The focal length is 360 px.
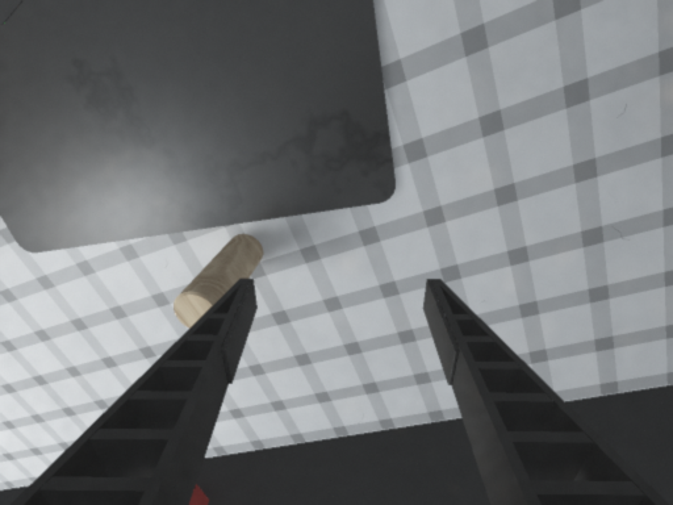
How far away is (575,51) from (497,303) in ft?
0.536

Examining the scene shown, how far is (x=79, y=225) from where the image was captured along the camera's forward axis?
0.278m

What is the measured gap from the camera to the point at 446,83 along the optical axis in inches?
8.24

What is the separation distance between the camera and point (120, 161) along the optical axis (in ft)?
0.823

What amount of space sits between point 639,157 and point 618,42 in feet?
0.218

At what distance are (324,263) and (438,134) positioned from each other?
0.389 feet

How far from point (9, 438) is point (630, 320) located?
639 millimetres

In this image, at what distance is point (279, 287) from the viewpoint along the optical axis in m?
0.285

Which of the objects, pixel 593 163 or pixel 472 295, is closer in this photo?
pixel 593 163

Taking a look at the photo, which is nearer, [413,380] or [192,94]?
[192,94]

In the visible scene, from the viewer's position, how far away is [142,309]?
312 millimetres

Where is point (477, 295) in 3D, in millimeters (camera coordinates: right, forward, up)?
(104, 267, -32)

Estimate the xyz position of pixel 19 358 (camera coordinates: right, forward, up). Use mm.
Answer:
(-315, 359, -105)

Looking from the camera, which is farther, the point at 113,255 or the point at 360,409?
the point at 360,409

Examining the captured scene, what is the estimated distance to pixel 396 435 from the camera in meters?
1.529

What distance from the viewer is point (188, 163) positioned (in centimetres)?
24.6

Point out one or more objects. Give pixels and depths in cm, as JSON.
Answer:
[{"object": "cylinder", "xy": [218, 278], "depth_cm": 21.1}]

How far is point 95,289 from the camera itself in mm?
308
